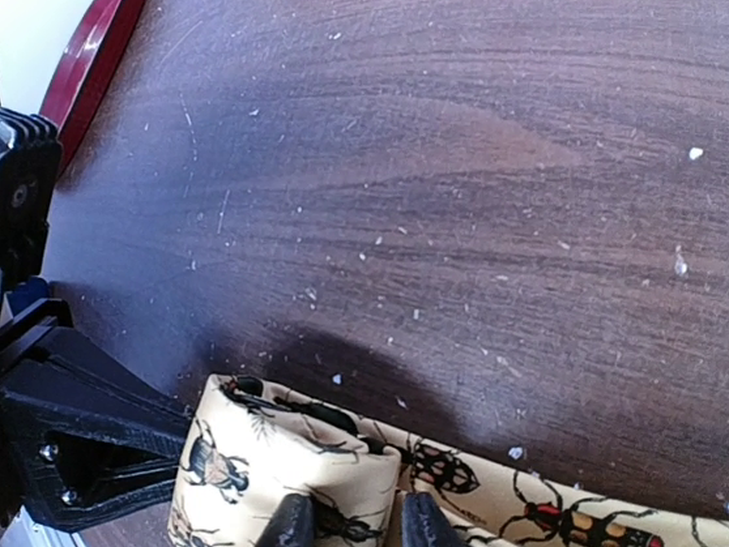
Tell me how far into the scene the spot at (234, 110) sits, measured from the camera.
a) 334 mm
b) 186 mm
Answer: b
Of the two, the spot at (184, 423) and the spot at (559, 341), which is closest to the camera?
a) the spot at (184, 423)
b) the spot at (559, 341)
Answer: b
How far away does the spot at (278, 58) sit from the point where this was shot?
a) 174 mm
b) 115 mm
Answer: a
Measure the straight-line distance from the spot at (96, 486) to the spot at (234, 110).
a) 97 mm
b) 283 mm
c) 165 mm
Answer: c
